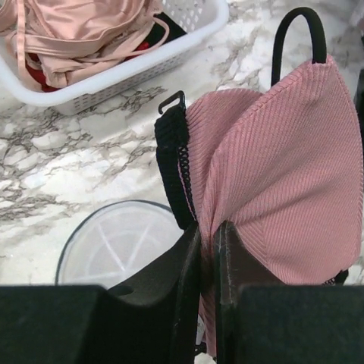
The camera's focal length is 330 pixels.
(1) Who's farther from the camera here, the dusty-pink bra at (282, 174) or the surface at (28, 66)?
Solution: surface at (28, 66)
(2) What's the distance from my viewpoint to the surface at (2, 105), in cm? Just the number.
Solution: 43.7
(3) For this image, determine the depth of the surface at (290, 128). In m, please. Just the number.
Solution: 0.128
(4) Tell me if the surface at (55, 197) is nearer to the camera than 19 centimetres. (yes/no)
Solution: no
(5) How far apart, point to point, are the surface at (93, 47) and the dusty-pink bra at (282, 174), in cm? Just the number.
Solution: 27.6
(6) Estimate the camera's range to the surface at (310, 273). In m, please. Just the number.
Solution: 0.180
